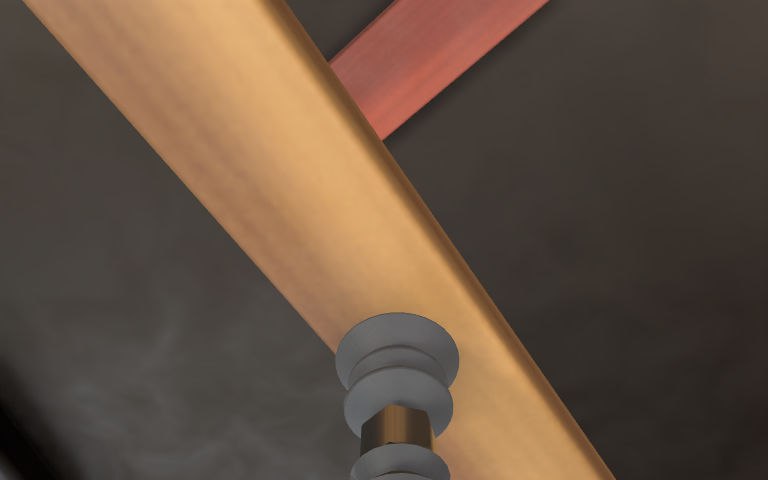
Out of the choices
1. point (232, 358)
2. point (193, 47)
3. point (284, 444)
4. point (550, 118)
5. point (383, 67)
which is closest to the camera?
point (193, 47)

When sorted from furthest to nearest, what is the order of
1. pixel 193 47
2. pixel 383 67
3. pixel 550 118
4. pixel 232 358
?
pixel 232 358
pixel 550 118
pixel 383 67
pixel 193 47

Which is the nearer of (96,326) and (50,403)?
(96,326)

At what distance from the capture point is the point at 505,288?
1.190 ft

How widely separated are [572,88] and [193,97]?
0.249 metres

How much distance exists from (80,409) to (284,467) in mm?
144

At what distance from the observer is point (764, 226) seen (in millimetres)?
343

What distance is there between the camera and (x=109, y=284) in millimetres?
362

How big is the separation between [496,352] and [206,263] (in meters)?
0.265

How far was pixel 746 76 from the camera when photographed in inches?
11.92

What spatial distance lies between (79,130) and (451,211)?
0.201m

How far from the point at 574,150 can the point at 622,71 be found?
0.045 m

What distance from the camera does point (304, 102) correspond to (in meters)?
0.097

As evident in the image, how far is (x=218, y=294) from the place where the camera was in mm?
365

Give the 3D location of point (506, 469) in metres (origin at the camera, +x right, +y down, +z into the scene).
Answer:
(0.028, 0.052, 0.137)

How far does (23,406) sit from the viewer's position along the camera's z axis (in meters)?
0.408

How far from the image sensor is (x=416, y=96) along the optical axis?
0.294m

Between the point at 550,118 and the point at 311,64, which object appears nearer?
the point at 311,64

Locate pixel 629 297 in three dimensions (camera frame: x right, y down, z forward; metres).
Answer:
(0.147, 0.035, 0.366)

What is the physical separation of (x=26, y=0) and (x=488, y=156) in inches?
10.11

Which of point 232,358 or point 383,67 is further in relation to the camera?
point 232,358

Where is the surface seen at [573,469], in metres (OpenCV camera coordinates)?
(0.043, 0.052, 0.137)

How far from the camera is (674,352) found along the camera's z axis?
386mm
